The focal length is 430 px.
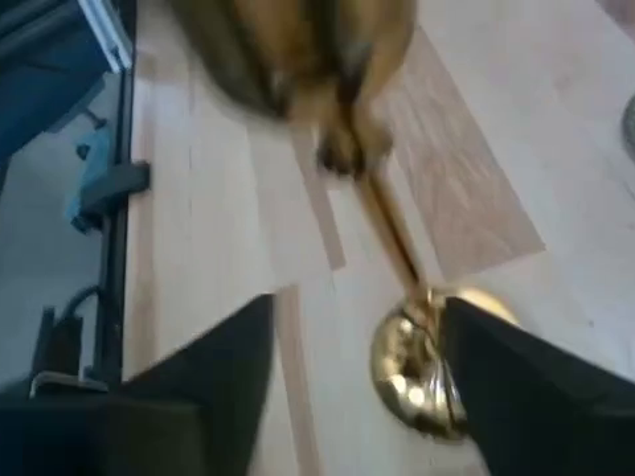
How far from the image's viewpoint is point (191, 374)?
0.212 ft

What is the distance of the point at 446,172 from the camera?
0.225m

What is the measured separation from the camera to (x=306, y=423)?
0.194 m

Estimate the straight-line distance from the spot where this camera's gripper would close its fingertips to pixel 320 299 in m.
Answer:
0.110

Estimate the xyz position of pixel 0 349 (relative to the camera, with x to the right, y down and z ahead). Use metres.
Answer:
(-1.021, 0.360, 1.374)

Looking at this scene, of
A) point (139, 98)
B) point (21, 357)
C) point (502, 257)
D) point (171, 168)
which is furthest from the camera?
point (21, 357)

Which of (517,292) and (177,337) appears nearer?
(517,292)

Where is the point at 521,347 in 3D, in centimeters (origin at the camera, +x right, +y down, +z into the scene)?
(3.6, 1.9, 7.4)

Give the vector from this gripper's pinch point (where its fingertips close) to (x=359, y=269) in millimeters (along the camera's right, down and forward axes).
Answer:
(10, -3, 109)

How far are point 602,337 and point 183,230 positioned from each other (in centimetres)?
23.0

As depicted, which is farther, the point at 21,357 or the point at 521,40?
the point at 21,357

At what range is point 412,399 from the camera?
178mm

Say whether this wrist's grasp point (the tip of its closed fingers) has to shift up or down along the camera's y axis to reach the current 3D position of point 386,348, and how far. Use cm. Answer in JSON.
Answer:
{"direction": "down", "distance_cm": 3.0}

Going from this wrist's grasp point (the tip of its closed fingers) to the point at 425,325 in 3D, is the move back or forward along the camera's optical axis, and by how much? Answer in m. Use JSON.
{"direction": "forward", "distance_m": 0.080}

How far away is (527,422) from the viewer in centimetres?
6.7

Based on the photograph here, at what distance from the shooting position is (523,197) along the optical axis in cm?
20.3

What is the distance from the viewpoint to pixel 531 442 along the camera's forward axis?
66mm

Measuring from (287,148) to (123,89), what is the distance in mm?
200

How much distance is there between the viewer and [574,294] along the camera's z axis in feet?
0.582

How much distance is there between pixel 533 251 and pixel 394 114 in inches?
4.48

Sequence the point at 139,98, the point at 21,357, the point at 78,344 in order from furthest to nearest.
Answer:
the point at 21,357
the point at 139,98
the point at 78,344

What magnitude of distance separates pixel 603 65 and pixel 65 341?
321mm

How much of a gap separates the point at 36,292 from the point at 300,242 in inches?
60.14

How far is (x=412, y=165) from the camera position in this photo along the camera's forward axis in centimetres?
23.4

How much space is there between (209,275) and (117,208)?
10.9cm

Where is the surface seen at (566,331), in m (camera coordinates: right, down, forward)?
(0.101, 0.038, 0.172)

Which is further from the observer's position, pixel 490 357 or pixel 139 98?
pixel 139 98
